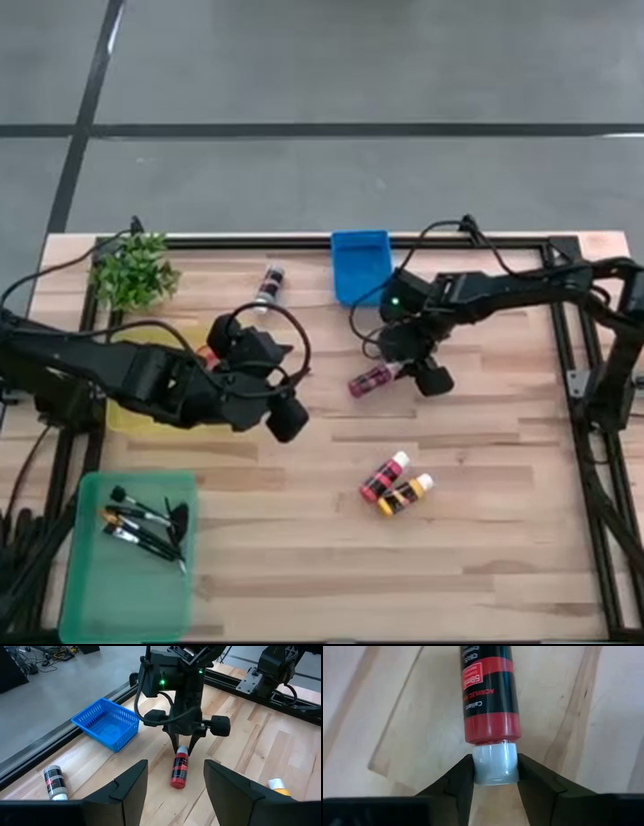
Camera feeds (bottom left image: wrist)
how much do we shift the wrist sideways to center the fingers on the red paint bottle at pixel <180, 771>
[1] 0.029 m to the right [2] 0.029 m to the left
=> [1]
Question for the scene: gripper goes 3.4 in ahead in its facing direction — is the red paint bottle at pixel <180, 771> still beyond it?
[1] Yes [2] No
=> [1]
